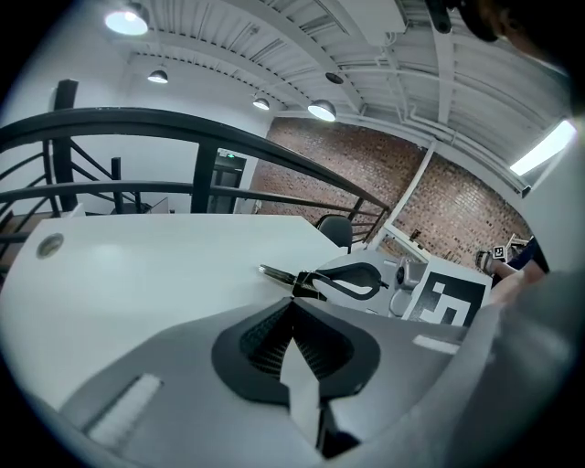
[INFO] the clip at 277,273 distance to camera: 23.8 centimeters
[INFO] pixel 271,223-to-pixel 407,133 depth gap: 154.0 centimeters
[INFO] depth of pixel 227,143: 39.1 centimeters
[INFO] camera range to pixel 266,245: 32.4 centimeters
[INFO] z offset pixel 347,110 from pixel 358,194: 164.7 centimeters
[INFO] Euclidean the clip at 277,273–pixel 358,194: 126.4 centimeters
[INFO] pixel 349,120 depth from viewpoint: 278.3 centimeters
